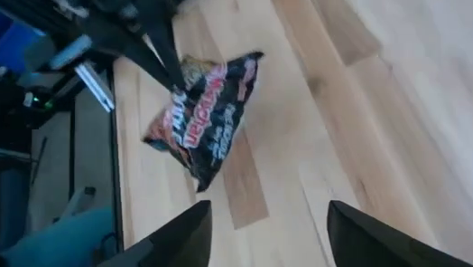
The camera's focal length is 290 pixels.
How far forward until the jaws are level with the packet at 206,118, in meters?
Estimated 0.164 m.

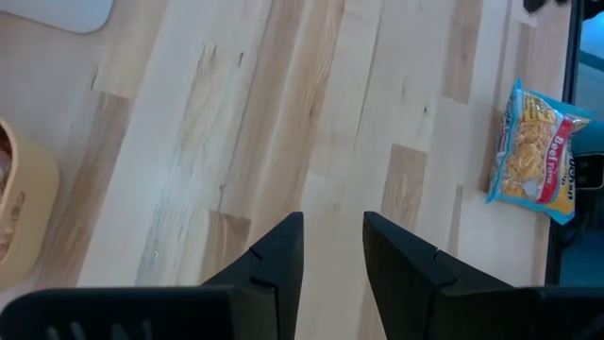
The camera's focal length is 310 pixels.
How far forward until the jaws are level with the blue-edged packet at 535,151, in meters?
Estimated 0.223 m.

